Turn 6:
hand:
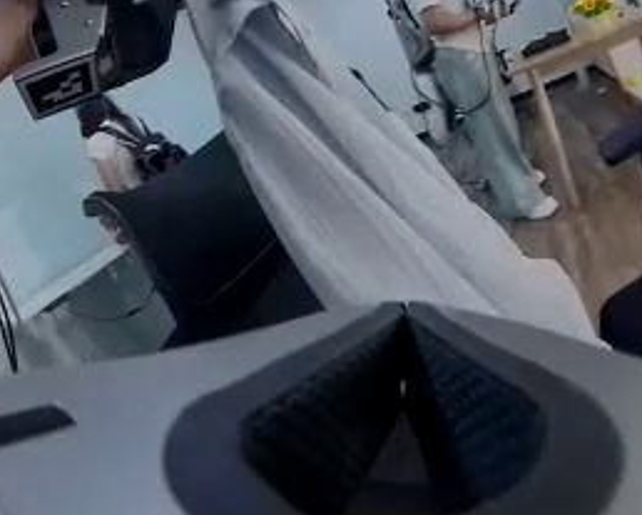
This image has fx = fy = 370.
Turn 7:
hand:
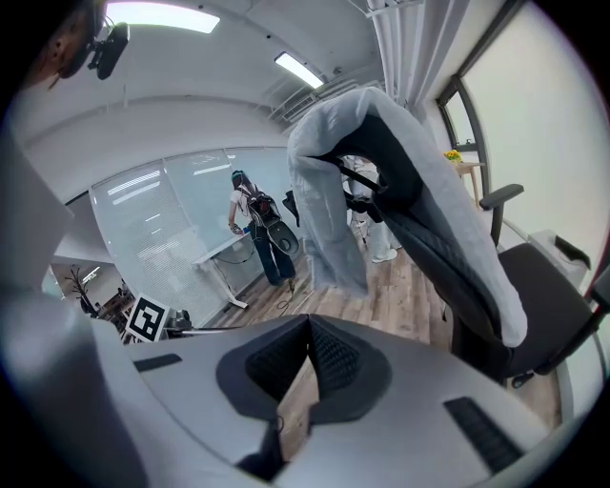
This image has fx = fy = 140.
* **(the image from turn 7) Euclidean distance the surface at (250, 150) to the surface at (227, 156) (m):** 0.62
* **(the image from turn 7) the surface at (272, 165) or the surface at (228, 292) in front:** surface at (228, 292)
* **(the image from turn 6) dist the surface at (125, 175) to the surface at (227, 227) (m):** 1.59
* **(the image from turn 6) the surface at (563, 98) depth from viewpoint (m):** 2.66
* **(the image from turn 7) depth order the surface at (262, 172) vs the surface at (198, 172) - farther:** surface at (262, 172)
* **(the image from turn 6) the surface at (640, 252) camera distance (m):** 1.08
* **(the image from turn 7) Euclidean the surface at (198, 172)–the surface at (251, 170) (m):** 1.06
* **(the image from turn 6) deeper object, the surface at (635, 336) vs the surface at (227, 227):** surface at (635, 336)
